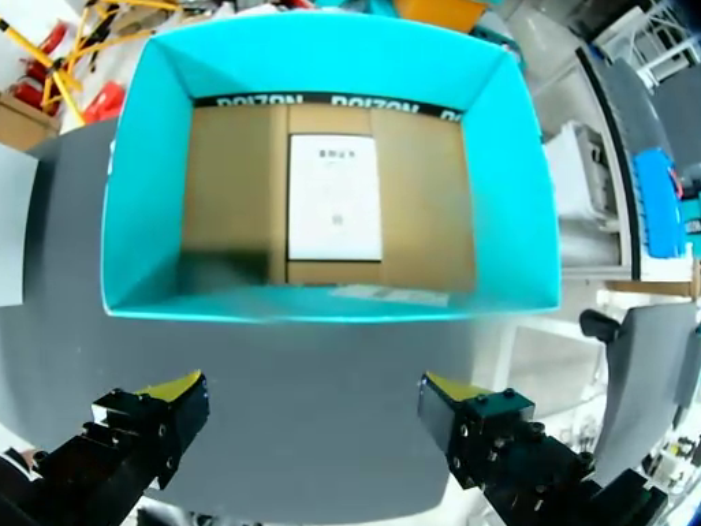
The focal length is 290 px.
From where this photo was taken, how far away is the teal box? 0.240 m
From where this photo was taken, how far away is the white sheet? 0.345 m
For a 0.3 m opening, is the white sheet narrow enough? yes
